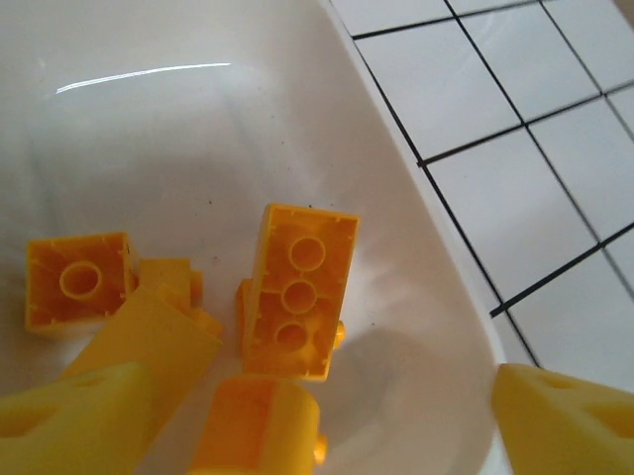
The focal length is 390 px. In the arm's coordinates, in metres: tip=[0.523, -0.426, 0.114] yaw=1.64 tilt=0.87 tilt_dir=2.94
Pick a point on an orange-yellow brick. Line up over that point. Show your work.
Orange-yellow brick: pixel (149, 332)
Where the gripper would land: (274, 384)
Offset right in the image ≈ -0.043 m
Offset up in the image ≈ 0.014 m
Image right, in the arm's axes = (cos(yaw), sin(yaw)) = (cos(1.64), sin(1.64)) = (-0.069, 0.998)
Image up, in the arm's axes = (-sin(yaw), cos(yaw)) = (-0.998, -0.069)
Move = offset right × image right + offset up × image up = -0.043 × (-0.069, 0.998) + 0.014 × (-0.998, -0.069) = (-0.011, -0.044) m
Goal = tip + move = (0.523, -0.426) + (-0.011, -0.044) = (0.512, -0.470) m
Distance to move = √((-0.011)² + (-0.044)²) = 0.045 m
Lined up before the move (within 0.02 m)? 0.045 ≥ 0.02, so no
